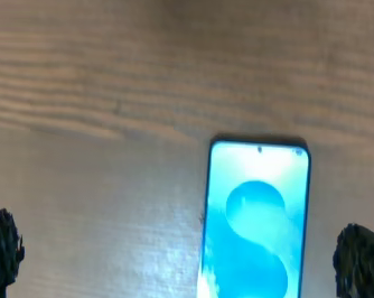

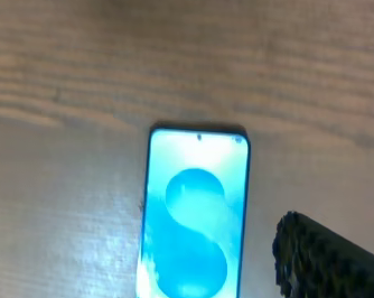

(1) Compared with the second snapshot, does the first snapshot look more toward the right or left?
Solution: Left
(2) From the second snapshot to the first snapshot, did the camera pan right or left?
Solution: Left
